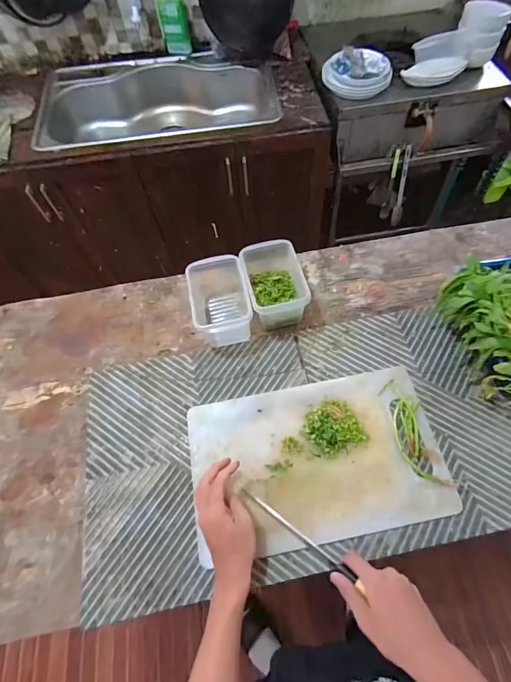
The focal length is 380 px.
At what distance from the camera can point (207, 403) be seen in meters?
0.676

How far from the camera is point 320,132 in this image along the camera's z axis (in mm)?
1225

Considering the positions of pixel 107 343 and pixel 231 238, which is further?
pixel 231 238

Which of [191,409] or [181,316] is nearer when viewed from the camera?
[191,409]

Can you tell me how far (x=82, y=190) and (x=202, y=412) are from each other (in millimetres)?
1063

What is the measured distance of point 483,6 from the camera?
1.126 m

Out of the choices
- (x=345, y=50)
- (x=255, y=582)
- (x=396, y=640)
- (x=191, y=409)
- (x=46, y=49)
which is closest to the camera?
(x=396, y=640)

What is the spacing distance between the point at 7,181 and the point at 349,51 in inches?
47.87

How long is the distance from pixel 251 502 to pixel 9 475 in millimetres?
413

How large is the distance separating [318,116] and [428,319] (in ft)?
2.994

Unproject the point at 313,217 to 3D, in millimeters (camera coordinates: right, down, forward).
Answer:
(236, -494, 1511)

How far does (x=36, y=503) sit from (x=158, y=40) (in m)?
1.630

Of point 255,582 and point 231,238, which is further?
point 231,238

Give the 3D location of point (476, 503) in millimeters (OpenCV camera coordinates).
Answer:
(337, 248, 561)

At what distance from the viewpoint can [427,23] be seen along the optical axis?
1396mm

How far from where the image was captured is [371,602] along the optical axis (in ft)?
1.438

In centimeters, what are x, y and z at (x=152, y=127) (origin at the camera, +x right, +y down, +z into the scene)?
(-42.4, -88.0, 157.3)

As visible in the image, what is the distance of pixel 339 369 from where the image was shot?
2.256 feet

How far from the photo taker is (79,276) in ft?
5.361

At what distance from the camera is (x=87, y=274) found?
1.626 metres

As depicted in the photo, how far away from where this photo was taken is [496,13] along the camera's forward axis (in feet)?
3.696

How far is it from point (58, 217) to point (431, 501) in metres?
1.460

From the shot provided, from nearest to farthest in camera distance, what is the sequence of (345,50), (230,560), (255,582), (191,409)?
(230,560) < (255,582) < (191,409) < (345,50)
